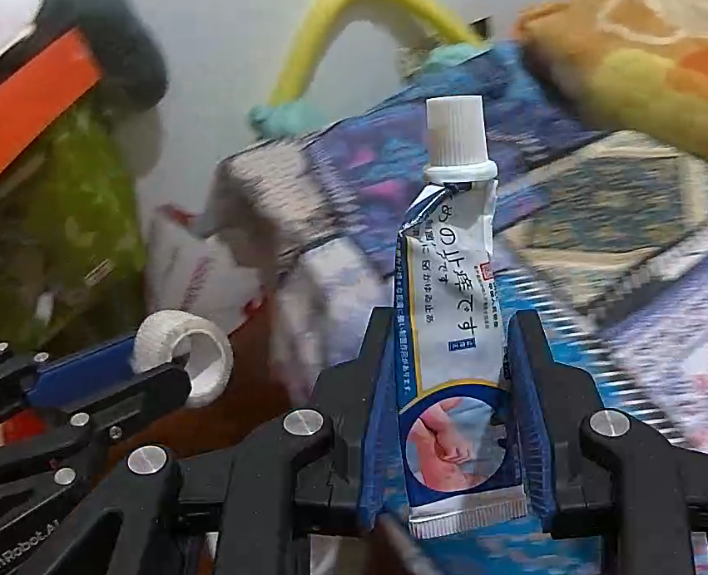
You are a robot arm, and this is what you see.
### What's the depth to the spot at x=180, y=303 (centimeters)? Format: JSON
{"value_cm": 105.9}

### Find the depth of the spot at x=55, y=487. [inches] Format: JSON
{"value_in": 4.7}

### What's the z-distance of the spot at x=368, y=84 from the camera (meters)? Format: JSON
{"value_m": 1.289}

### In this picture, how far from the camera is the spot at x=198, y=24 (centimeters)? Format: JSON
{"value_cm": 102.2}

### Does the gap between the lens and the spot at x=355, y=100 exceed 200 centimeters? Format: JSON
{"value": false}

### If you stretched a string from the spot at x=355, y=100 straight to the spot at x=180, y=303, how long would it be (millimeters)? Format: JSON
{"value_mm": 693}

